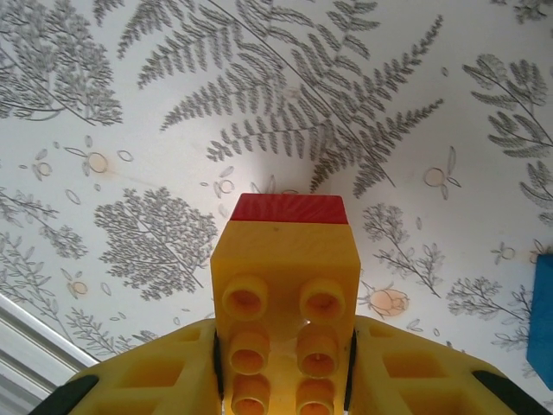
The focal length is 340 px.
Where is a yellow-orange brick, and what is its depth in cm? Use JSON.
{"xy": [287, 277], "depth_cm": 7.6}
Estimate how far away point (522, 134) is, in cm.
13.0
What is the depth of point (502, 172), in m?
0.137
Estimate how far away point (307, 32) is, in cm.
12.2
